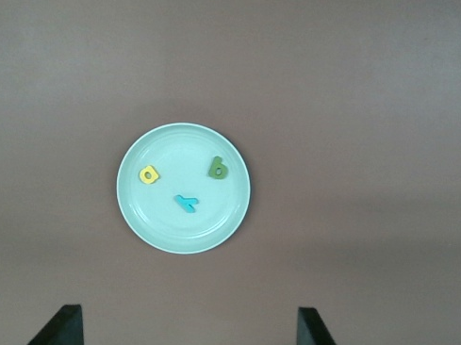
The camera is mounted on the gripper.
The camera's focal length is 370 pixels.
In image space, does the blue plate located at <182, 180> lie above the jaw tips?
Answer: Yes.
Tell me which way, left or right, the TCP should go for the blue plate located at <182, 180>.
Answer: left
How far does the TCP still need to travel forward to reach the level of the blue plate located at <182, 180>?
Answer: The blue plate located at <182, 180>: 39.8 cm.
